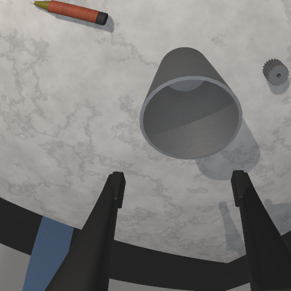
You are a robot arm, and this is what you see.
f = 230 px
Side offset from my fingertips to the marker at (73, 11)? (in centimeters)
left by 11.1 centimeters

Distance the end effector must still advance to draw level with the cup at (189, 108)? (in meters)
0.143 meters

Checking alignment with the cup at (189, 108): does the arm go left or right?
right

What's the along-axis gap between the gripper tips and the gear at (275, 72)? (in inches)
6.4 inches

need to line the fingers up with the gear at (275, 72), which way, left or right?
right

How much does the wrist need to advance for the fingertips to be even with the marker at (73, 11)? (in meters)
0.166 meters

